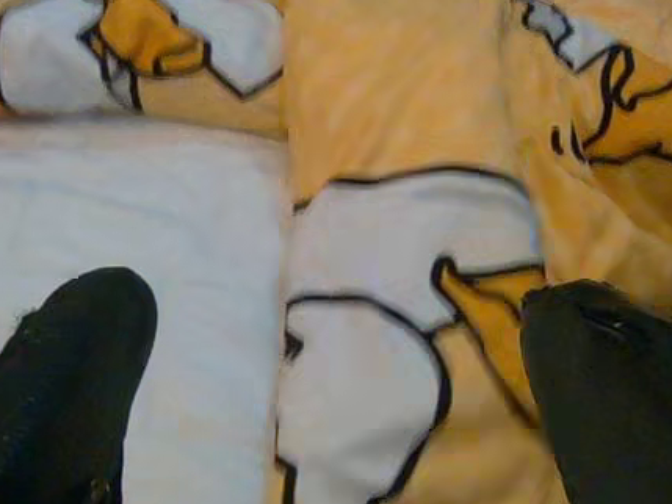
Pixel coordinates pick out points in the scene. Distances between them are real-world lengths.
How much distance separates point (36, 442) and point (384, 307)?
0.250 m

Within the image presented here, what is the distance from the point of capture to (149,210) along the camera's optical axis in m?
0.373

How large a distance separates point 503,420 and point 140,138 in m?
0.279

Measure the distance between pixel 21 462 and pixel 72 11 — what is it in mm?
409

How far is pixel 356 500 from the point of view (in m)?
0.272

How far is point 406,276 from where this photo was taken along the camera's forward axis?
0.312 meters

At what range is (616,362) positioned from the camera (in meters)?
0.078

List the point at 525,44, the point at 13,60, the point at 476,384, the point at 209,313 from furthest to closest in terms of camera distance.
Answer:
the point at 525,44
the point at 13,60
the point at 209,313
the point at 476,384

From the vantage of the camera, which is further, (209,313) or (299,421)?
(209,313)

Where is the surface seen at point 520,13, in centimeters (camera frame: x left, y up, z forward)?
(-13.1, 17.0, 46.6)

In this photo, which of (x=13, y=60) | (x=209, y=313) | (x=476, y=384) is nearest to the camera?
(x=476, y=384)

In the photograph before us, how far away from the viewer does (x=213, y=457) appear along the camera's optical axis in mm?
287

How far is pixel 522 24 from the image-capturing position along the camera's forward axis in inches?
18.08

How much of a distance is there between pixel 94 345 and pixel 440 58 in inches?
13.15

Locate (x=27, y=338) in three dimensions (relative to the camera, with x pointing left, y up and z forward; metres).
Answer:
(0.037, -0.010, 0.073)

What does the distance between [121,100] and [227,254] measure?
13.8 cm

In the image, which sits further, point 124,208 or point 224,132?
point 224,132

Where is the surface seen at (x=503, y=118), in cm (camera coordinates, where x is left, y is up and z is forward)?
(-9.2, 7.4, 36.2)

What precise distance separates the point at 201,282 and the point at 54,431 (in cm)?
28.4

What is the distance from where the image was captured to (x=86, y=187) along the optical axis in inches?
14.96

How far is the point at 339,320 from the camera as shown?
0.306 m

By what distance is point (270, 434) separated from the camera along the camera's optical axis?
0.984 ft

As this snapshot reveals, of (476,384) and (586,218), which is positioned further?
(586,218)
